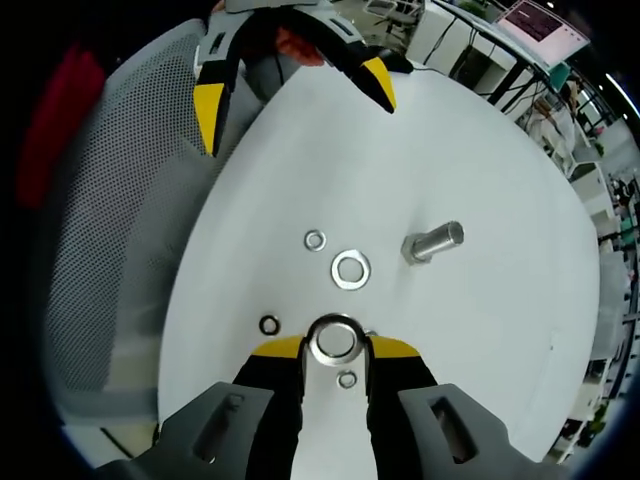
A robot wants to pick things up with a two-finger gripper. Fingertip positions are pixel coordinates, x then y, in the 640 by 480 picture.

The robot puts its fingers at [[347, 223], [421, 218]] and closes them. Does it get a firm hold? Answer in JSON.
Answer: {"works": false, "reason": "finger_hits_object"}

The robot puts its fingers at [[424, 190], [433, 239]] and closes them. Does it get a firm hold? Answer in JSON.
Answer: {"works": false, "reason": "finger_hits_object"}

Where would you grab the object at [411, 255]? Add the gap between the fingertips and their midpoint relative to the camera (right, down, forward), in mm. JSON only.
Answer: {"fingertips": [[422, 221], [443, 264]], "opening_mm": 40, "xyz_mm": [88, -1, 161]}

